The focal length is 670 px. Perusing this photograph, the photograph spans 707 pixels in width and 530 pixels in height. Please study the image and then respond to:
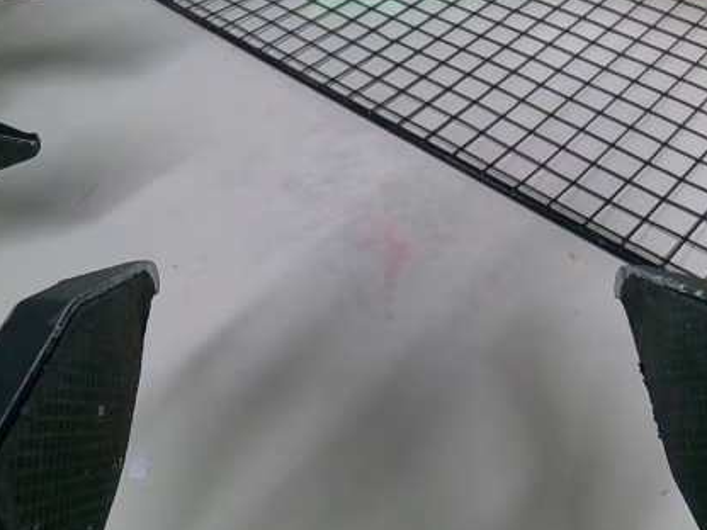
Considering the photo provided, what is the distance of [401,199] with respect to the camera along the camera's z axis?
0.747 ft

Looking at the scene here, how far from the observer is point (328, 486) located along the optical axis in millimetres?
164

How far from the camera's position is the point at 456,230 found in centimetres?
21.7

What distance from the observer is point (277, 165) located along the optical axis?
242mm

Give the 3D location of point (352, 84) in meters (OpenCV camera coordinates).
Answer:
(0.000, -0.073, 0.269)

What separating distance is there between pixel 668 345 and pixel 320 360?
0.11 metres

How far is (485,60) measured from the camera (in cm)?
27.3

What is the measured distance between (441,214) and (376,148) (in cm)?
4.0

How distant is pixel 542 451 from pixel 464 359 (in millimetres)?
32

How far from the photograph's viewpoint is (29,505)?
0.06 m

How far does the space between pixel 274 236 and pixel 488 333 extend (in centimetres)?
7.6

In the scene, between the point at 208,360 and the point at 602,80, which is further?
the point at 602,80

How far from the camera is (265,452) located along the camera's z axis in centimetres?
17.1

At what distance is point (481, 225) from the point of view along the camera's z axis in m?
0.22

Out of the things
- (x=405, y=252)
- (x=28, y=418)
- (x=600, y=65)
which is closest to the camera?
(x=28, y=418)

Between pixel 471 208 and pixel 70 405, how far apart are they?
170 mm

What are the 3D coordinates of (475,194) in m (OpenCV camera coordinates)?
(0.041, -0.024, 0.227)

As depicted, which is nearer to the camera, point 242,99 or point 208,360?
point 208,360

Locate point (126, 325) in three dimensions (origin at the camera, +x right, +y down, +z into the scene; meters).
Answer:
(-0.031, 0.008, 0.091)

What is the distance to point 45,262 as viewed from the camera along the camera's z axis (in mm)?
215

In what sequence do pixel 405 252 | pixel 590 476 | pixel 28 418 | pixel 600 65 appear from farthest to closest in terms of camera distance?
1. pixel 600 65
2. pixel 405 252
3. pixel 590 476
4. pixel 28 418

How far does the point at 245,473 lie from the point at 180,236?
0.288 feet
